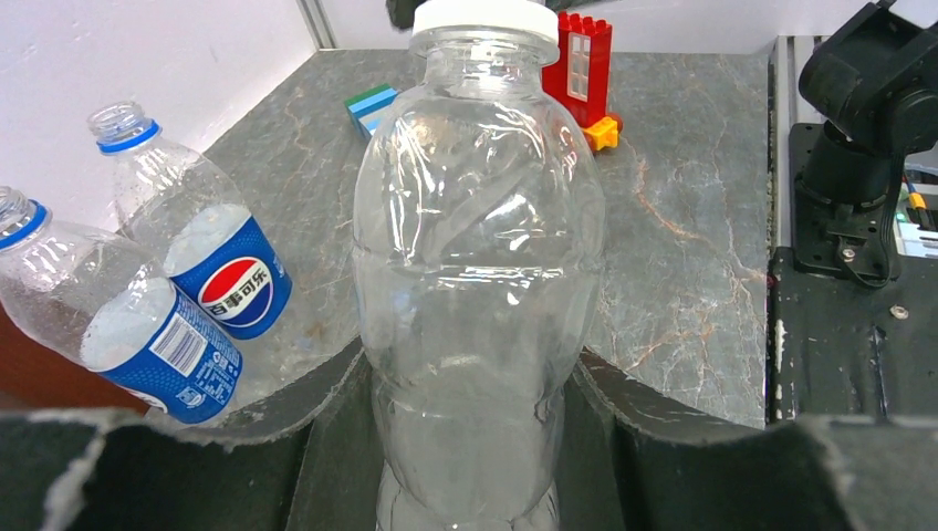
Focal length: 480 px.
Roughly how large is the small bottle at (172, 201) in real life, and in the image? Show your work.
Actual size ≈ 23.3 cm
Edge pixels: (92, 114), (311, 350)
Apparent size = √((311 - 92)² + (350 - 114)²) = 322 px
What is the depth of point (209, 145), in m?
0.69
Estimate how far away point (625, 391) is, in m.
0.09
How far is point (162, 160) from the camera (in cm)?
26.2
